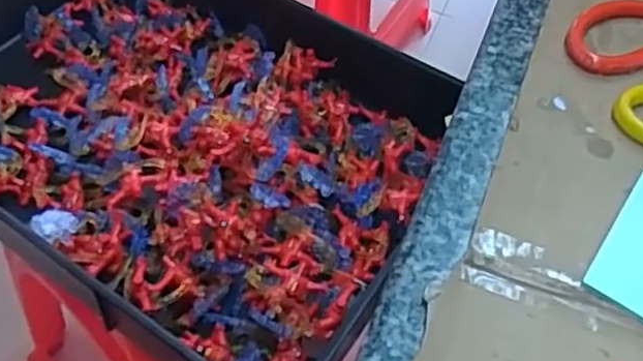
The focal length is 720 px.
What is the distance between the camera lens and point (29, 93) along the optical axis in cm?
67.2

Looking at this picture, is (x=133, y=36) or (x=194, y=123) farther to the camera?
(x=133, y=36)

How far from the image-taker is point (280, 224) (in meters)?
0.574

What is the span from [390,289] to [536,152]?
0.341 feet

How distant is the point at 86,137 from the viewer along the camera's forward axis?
0.628 meters

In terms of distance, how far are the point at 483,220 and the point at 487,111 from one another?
7.4cm

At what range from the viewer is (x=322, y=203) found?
58.8cm

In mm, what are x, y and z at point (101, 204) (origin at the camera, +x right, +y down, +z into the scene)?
(-181, 17, 604)

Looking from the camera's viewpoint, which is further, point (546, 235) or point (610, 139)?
point (610, 139)

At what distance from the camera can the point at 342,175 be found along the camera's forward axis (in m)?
0.618

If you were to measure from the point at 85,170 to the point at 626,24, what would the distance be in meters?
0.433

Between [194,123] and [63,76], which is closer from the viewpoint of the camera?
[194,123]

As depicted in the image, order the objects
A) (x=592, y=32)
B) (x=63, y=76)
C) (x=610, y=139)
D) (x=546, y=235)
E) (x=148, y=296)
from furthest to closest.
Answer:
(x=63, y=76) → (x=148, y=296) → (x=592, y=32) → (x=610, y=139) → (x=546, y=235)

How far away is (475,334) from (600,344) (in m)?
0.050

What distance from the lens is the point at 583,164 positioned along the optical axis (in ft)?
1.140

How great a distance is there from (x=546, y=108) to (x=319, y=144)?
288 millimetres

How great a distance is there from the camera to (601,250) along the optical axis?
31.0cm

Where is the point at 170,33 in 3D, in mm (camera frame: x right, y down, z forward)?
(-153, -149, 714)

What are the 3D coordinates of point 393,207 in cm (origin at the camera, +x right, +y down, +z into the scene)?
(5.7, 1.9, 57.2)

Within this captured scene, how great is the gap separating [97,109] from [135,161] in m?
0.079

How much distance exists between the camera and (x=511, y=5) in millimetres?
428

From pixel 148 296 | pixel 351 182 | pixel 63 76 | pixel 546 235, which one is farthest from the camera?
pixel 63 76

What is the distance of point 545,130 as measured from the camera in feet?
1.188
